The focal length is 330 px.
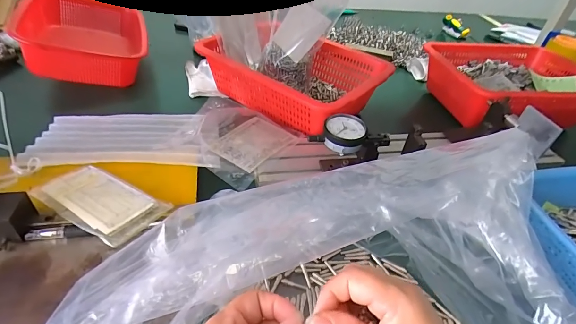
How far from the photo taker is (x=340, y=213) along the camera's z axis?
265 mm

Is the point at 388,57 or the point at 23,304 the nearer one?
the point at 23,304

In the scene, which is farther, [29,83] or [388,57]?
[388,57]

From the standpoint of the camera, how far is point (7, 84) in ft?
1.920

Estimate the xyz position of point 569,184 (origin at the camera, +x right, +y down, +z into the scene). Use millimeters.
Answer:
(386, 31, 448)

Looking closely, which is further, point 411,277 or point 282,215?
point 411,277

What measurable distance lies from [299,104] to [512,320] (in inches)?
14.13

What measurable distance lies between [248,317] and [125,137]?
0.350m

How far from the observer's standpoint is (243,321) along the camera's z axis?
245mm

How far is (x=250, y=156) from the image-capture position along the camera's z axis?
1.498 feet

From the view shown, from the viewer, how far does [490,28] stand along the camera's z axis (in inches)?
48.29

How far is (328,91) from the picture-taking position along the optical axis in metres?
0.630

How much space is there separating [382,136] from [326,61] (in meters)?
0.291

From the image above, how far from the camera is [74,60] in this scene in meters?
0.560

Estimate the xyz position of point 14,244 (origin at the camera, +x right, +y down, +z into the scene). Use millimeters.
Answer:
(-279, 84, 333)

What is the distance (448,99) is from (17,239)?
0.692 m

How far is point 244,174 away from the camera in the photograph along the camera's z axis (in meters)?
0.433

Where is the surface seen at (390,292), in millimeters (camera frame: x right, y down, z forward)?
(70, 89, 224)

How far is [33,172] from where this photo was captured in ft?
1.313

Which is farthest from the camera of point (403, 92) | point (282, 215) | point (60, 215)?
point (403, 92)

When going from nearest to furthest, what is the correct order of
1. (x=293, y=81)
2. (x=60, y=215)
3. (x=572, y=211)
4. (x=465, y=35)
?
(x=60, y=215)
(x=572, y=211)
(x=293, y=81)
(x=465, y=35)

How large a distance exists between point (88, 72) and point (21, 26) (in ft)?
0.557

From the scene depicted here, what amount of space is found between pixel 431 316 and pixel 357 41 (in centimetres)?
75.1
